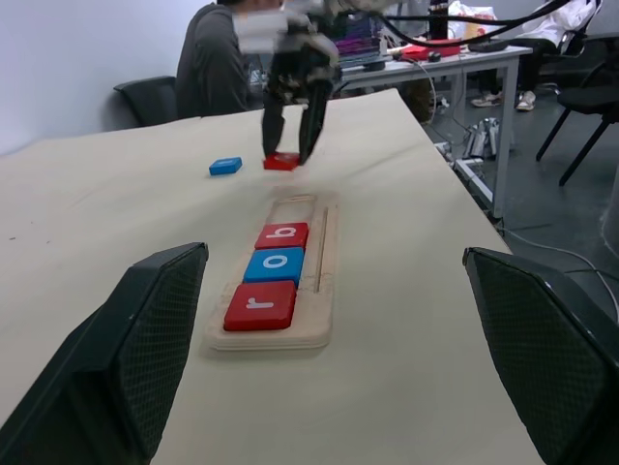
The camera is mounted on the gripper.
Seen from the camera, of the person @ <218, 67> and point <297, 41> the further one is the person @ <218, 67>.
